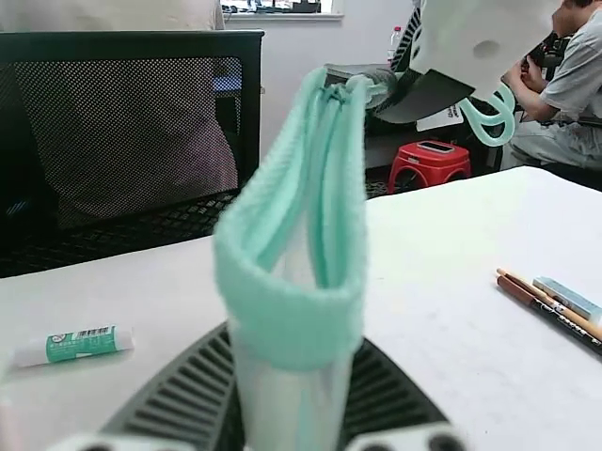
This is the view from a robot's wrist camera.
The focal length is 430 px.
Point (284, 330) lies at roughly 4.6 inches from the camera.
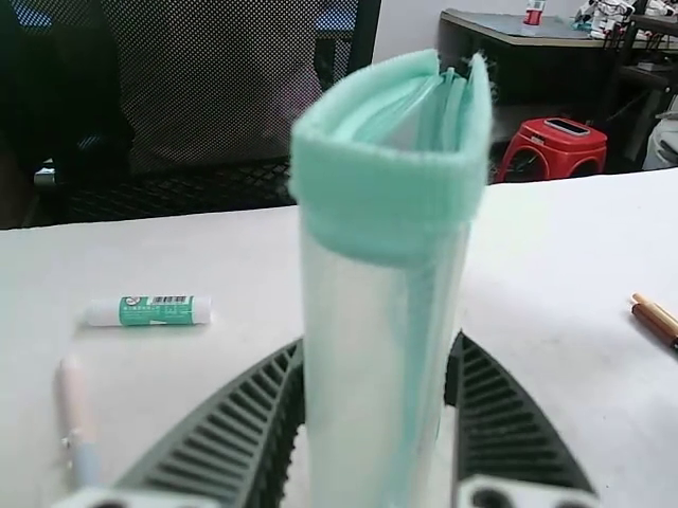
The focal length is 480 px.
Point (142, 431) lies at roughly 9.7 inches from the camera.
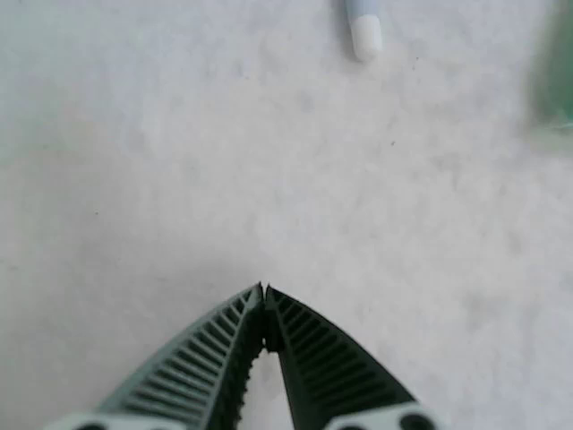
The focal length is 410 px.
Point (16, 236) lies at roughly 6.1 inches from the camera.
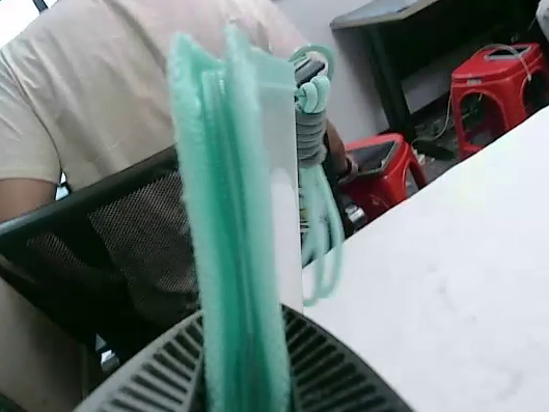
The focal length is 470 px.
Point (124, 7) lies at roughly 28.4 inches from the camera.
